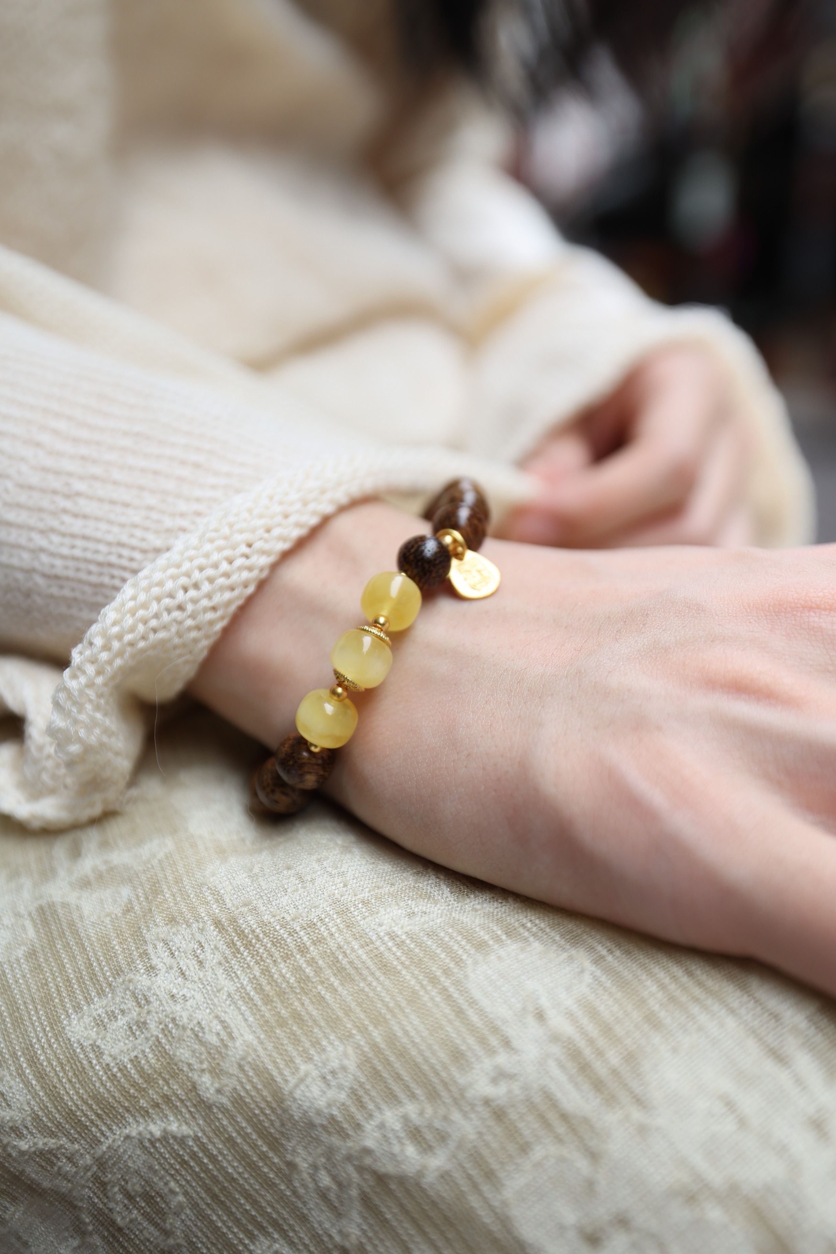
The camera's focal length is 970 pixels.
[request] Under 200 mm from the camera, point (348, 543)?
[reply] Yep
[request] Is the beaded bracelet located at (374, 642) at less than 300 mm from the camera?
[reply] Yep
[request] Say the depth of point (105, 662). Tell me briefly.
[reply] Point (105, 662) has a depth from the camera of 149 mm.
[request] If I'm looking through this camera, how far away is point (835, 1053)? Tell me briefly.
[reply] Point (835, 1053) lies at roughly 119 mm from the camera.
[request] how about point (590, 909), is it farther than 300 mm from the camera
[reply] Nope
